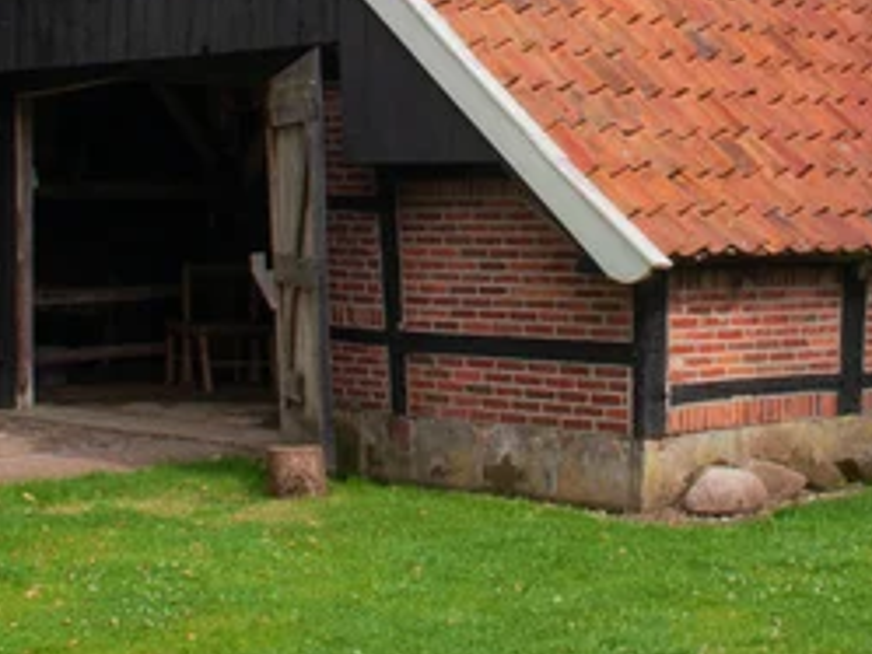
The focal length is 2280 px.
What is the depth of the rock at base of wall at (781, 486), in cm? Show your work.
Edge pixels: (745, 466), (809, 494)
True span: about 38.7 cm
Apparent span = sqrt((809 - 745)^2 + (494 - 466)^2) = 70 px
Depth = focal length * true span / apparent span = 2280 * 38.7 / 70 = 1260.5 cm
